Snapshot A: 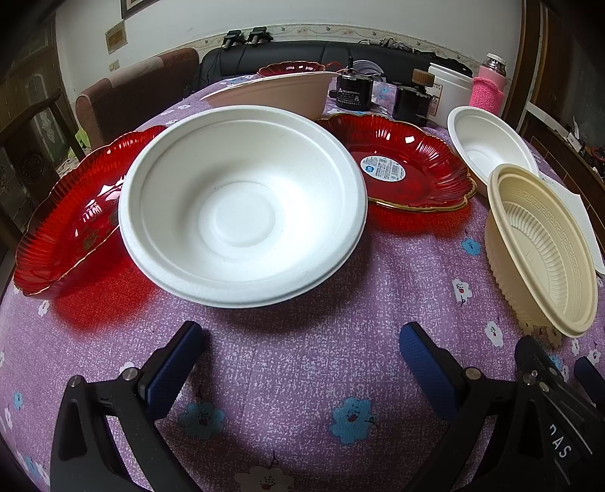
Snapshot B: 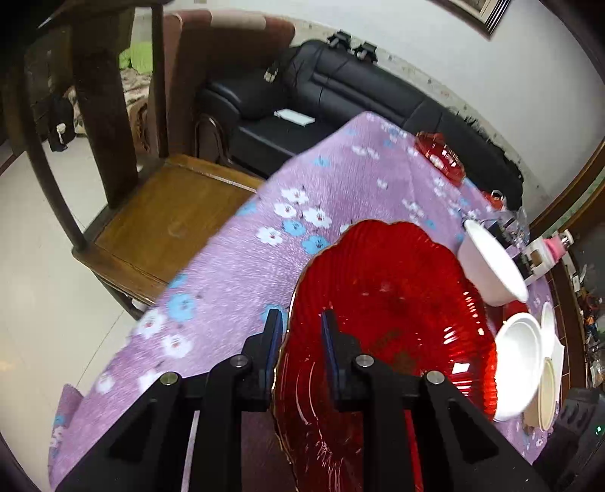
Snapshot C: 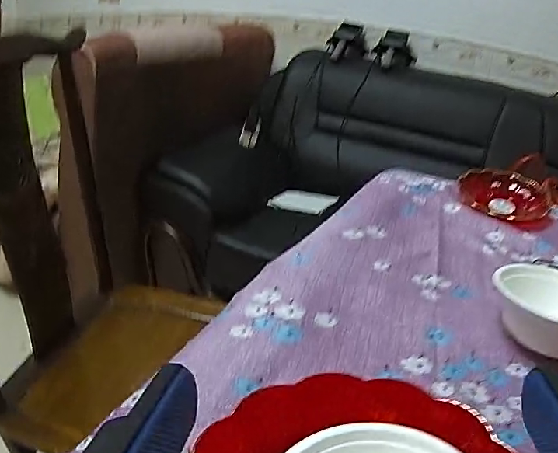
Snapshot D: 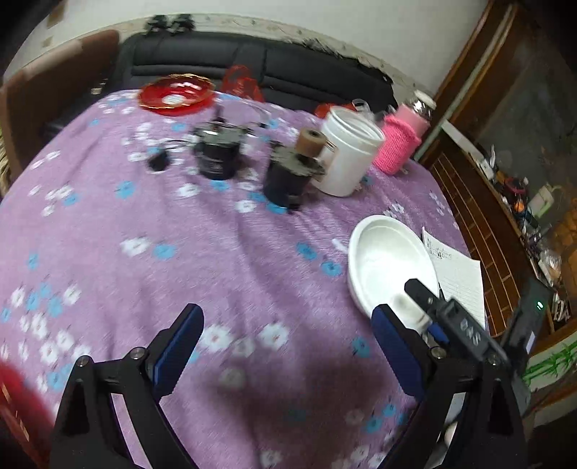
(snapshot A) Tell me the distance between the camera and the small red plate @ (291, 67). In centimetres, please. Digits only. 46.0
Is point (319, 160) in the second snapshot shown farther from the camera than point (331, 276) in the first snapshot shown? Yes.
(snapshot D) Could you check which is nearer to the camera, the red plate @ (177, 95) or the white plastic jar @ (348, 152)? white plastic jar
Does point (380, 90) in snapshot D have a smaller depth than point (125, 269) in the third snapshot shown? Yes.
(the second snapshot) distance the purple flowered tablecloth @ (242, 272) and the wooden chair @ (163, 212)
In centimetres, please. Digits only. 44.0
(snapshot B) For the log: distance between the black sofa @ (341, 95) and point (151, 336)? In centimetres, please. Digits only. 142.8
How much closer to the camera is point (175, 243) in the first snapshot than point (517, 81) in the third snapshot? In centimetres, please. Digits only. 147.8
